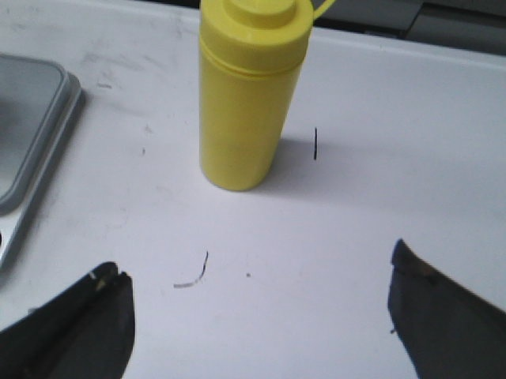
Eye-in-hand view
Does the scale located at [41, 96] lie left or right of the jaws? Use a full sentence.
To line up with the scale located at [41, 96], the gripper must shift left.

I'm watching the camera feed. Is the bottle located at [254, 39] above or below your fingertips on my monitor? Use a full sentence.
In the shot, the bottle located at [254, 39] is above the fingertips.

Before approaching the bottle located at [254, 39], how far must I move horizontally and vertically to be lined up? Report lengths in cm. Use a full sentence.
The in-plane displacement between the gripper axis and the bottle located at [254, 39] amounts to 0.2 centimetres to the left and 6.8 centimetres up.

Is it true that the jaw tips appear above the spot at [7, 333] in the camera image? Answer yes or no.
Yes.

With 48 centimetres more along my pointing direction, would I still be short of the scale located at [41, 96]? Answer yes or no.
no

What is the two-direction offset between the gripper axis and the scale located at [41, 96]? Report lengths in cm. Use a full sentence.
The in-plane displacement from the gripper axis to the scale located at [41, 96] amounts to 17.3 centimetres to the left and 2.3 centimetres up.

